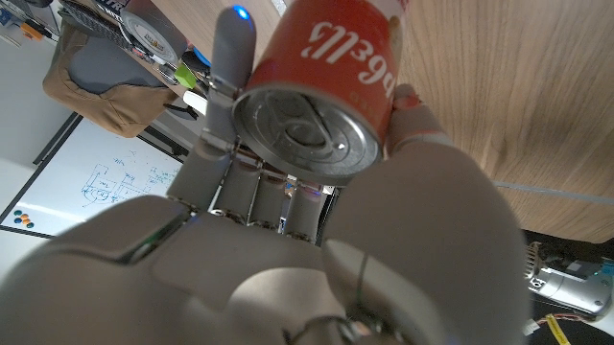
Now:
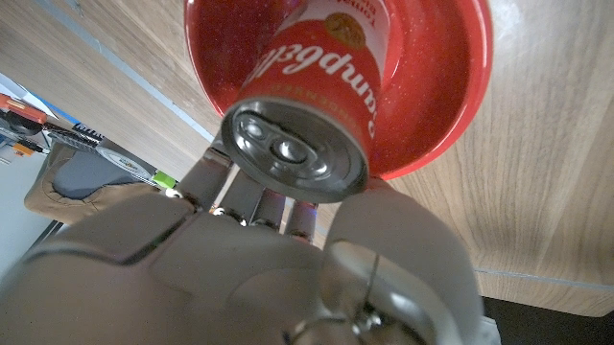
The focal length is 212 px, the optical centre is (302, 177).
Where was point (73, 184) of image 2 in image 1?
[88, 76]
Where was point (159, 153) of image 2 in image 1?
[198, 13]
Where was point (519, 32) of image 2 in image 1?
out of view
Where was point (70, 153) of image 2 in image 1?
[83, 39]
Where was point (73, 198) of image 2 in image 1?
[90, 92]
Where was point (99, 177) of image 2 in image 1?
[114, 73]
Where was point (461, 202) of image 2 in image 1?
[531, 79]
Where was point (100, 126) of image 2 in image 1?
out of view
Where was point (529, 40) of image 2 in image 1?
out of view
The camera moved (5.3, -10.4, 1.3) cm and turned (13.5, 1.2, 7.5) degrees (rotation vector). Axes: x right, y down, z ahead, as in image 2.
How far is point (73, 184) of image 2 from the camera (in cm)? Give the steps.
Same point in image 1: (88, 76)
Lens distortion: small, but non-square pixels can throw off triangulation
Depth ≈ 112.0 cm
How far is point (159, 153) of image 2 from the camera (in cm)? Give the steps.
Same point in image 1: (198, 13)
Lens distortion: small, but non-square pixels can throw off triangulation
Depth ≈ 40.1 cm
